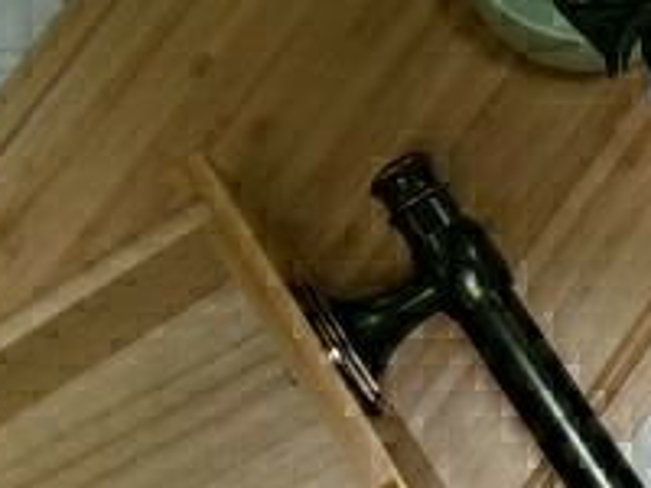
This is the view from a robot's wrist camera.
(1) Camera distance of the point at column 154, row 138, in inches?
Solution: 17 in
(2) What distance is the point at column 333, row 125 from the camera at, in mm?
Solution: 421 mm
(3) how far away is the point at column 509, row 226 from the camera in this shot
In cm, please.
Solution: 40 cm
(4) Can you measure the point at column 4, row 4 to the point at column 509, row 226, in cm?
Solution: 25 cm
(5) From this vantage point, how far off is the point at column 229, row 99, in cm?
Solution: 43 cm
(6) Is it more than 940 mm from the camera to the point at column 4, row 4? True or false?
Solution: False
